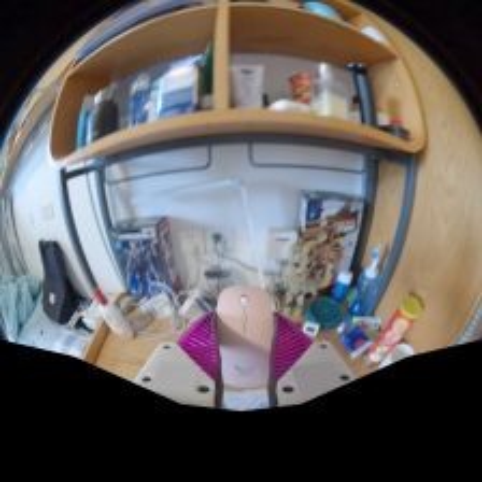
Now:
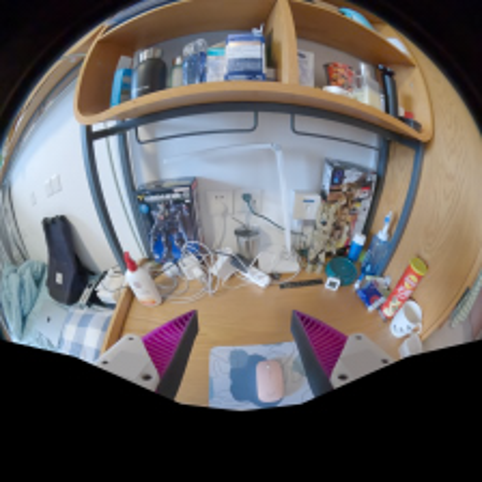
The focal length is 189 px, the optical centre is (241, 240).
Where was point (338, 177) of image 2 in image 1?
[315, 210]
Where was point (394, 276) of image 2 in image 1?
[386, 316]
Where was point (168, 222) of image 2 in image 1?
[140, 261]
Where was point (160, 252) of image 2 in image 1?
[136, 288]
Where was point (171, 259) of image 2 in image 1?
[146, 295]
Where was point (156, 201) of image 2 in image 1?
[127, 239]
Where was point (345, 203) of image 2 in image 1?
[326, 239]
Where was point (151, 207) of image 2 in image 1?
[124, 245]
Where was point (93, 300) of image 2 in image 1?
[80, 324]
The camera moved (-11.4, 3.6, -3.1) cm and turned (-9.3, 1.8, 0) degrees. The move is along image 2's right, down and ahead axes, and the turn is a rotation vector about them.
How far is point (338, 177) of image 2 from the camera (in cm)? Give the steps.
In image 1: (315, 210)
Lens distortion: too large to triangulate
Estimated depth ~ 50.6 cm
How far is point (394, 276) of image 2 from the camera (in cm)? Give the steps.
In image 1: (386, 316)
Lens distortion: too large to triangulate
Estimated depth ~ 49.9 cm
